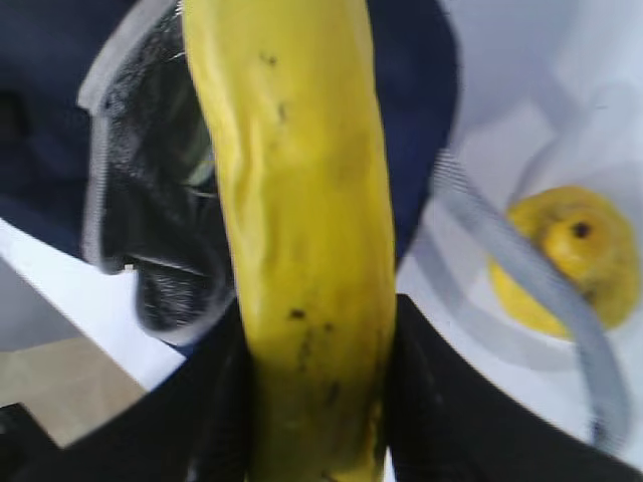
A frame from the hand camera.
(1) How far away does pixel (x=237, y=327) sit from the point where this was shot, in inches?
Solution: 3.8 in
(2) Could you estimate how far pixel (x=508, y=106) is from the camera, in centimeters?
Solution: 29.4 cm
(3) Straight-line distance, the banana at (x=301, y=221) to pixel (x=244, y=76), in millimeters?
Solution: 25 mm
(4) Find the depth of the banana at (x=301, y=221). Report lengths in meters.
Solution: 0.082 m
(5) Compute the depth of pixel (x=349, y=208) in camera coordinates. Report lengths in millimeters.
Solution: 84 mm
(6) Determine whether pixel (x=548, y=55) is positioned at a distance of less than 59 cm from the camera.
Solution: Yes
